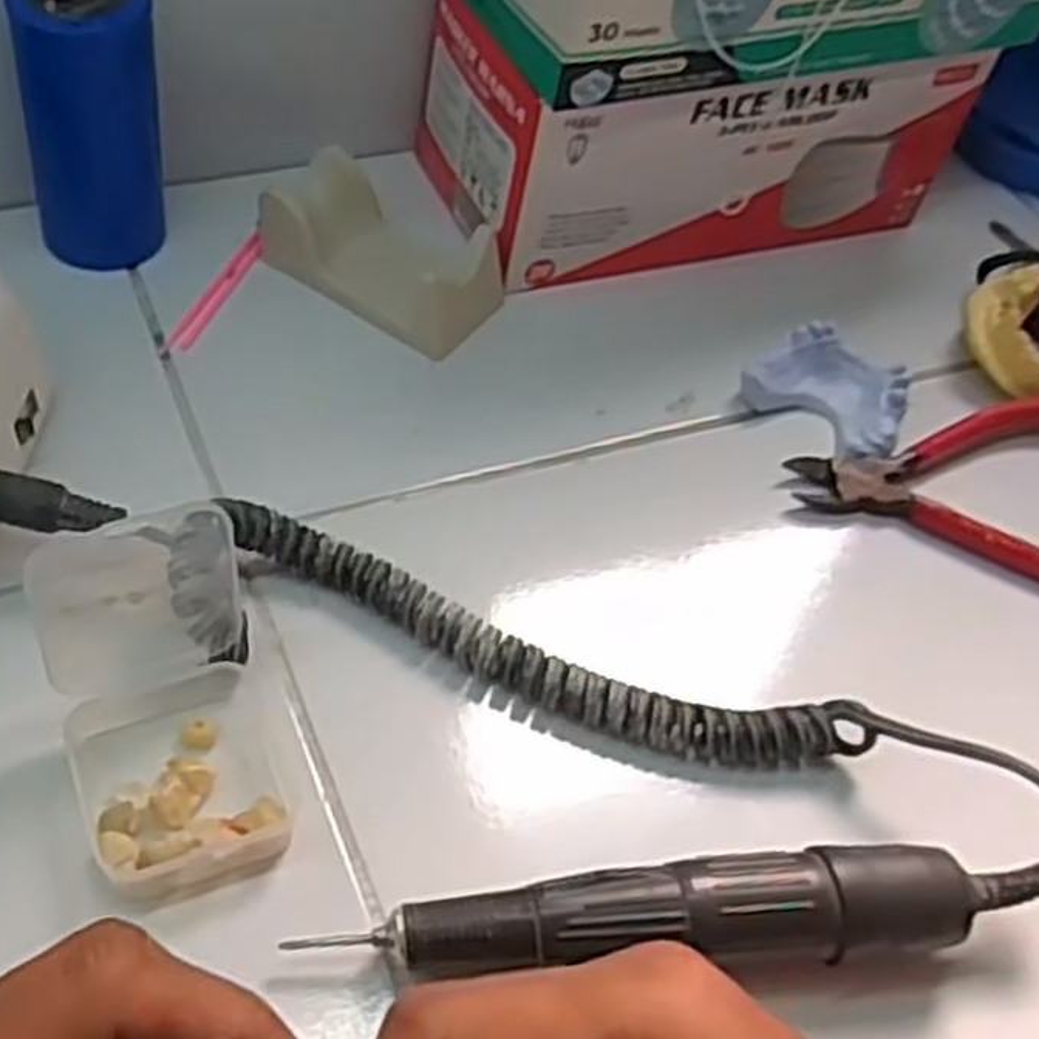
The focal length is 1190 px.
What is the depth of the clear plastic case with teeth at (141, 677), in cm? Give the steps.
Endpoints: (118, 520), (203, 889)
Actual span ≈ 10.7 cm
Span in pixels = √((203 - 118)² + (889 - 520)²) = 379 px
Distance = focal length × actual span / span in pixels = 1190 × 10.7 / 379 = 33.6 cm
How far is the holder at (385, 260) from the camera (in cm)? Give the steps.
Endpoints: (264, 190), (488, 320)
Actual span ≈ 10.2 cm
Span in pixels = √((488 - 264)² + (320 - 190)²) = 259 px
Distance = focal length × actual span / span in pixels = 1190 × 10.2 / 259 = 46.9 cm
